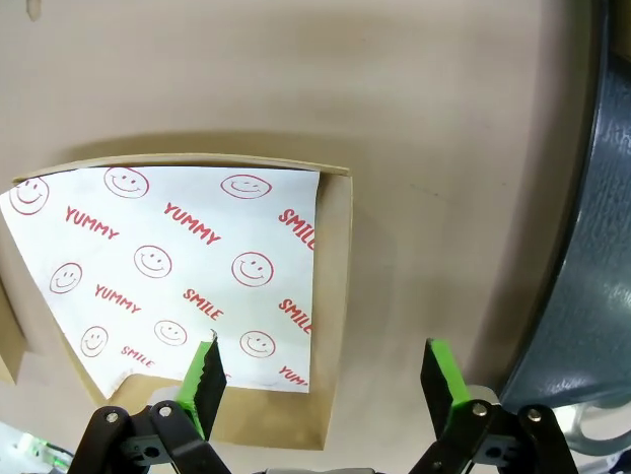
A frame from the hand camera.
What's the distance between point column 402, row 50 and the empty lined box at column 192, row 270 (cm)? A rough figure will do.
12
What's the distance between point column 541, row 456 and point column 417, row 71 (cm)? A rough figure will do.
13
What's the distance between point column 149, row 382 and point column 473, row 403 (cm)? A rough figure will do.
18
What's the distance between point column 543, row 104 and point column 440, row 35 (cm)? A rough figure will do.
5
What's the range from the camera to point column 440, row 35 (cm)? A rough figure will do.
11
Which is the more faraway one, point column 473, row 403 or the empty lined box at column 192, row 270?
empty lined box at column 192, row 270
